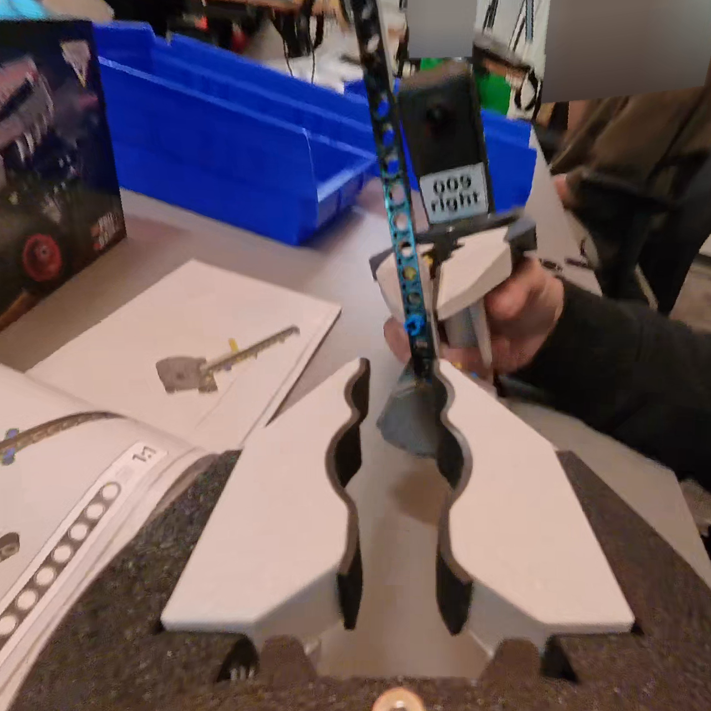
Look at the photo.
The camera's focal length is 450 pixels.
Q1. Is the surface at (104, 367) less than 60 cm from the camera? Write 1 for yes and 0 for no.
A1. 1

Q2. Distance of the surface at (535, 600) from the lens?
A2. 6.0 cm.

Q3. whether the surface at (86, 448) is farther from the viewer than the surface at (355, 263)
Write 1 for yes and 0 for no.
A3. 0

